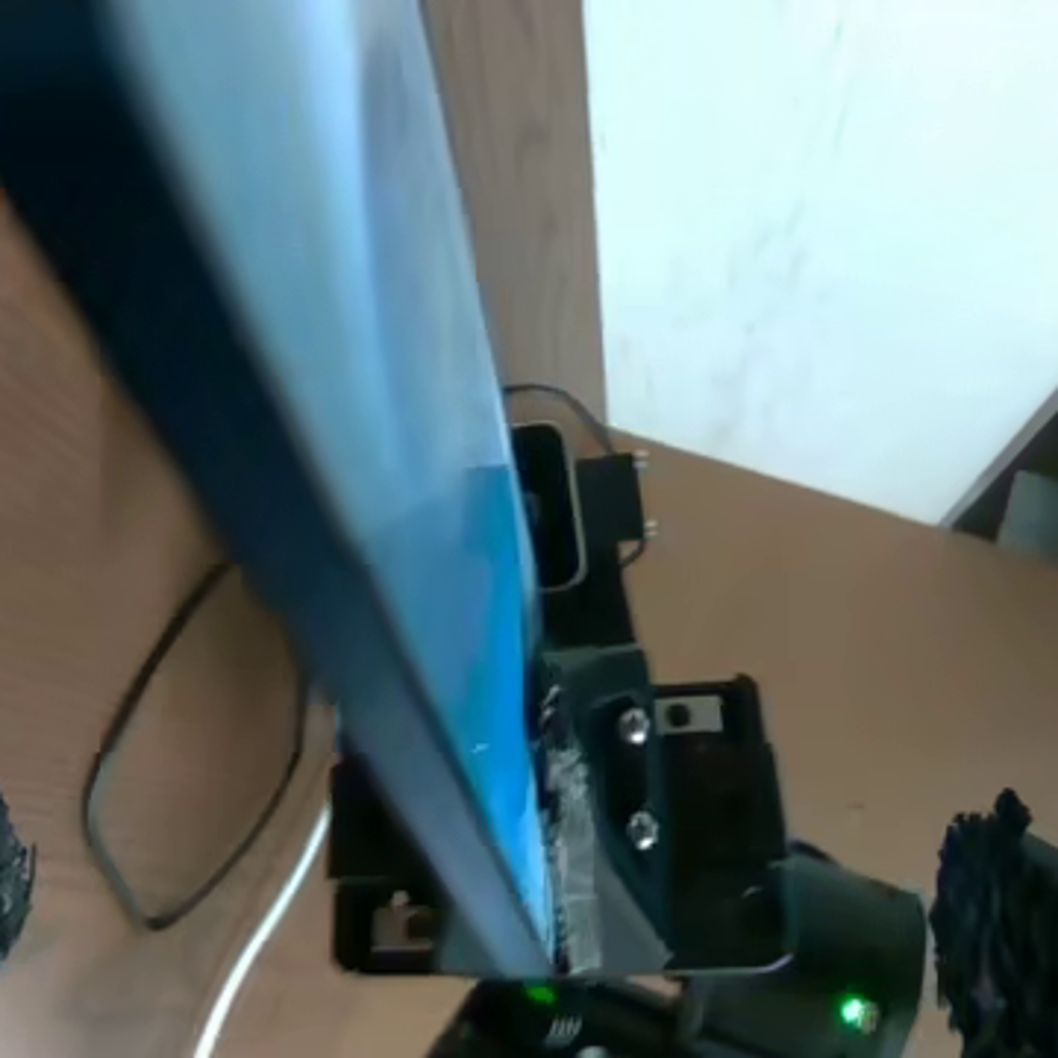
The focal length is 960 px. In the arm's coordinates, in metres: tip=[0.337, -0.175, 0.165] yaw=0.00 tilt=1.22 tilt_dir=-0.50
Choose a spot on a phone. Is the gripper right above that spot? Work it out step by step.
Phone: pixel (315, 415)
Going straight down, the gripper lands at: (441, 855)
Error right in the image ≈ 0.005 m (measured parallel to the ground, though from here the point appears left of the landing spot)
Error up in the image ≈ 0.054 m
Image right, in the arm's axes = (cos(yaw), sin(yaw)) = (cos(0.00), sin(0.00)) = (1.000, 0.000)
Image up, in the arm's axes = (-sin(yaw), cos(yaw)) = (0.000, 1.000)
Move = error right · image right + error up · image up = 0.005 · (1.000, 0.000) + 0.054 · (0.000, 1.000) = (0.005, 0.054) m
Goal = tip + move = (0.337, -0.175) + (0.005, 0.054) = (0.342, -0.121) m
Distance to move = √(0.005² + 0.054²) = 0.054 m
Lined up (within 0.02 m)? 0.054 ≥ 0.02, so no
